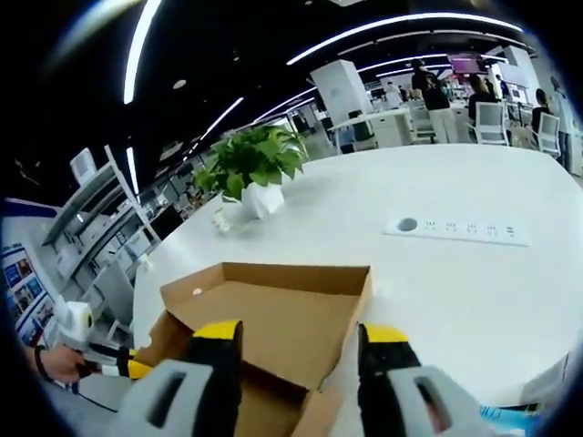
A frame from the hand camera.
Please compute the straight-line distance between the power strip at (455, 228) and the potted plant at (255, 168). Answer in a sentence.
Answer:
A straight line from the power strip at (455, 228) to the potted plant at (255, 168) would be 51.2 cm long.
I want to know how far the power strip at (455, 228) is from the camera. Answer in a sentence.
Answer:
The range from the camera to the power strip at (455, 228) is 25.9 cm.
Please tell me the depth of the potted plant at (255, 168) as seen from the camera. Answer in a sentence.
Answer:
The camera depth at the potted plant at (255, 168) is 52.1 cm.
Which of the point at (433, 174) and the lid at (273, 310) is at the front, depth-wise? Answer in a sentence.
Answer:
Of the point at (433, 174) and the lid at (273, 310), the shallower in depth is the lid at (273, 310).
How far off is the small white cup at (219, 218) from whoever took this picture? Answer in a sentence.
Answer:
The distance from the camera to the small white cup at (219, 218) comes out to 66.8 cm.
